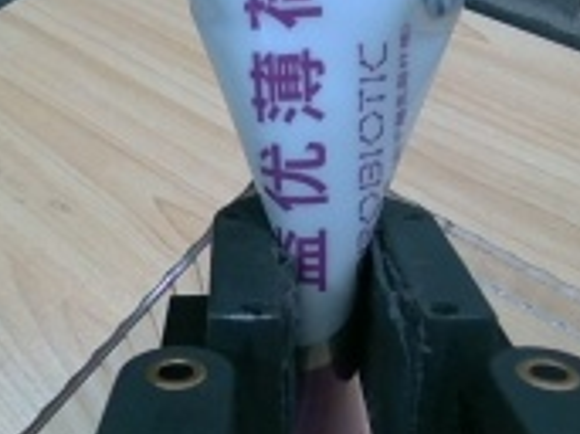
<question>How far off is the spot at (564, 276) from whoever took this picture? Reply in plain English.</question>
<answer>Somewhere near 26.3 cm.</answer>
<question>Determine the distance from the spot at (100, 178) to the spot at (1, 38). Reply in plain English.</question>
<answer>Straight line: 11.5 cm.</answer>
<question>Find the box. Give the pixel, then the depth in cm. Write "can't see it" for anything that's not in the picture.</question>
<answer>can't see it</answer>
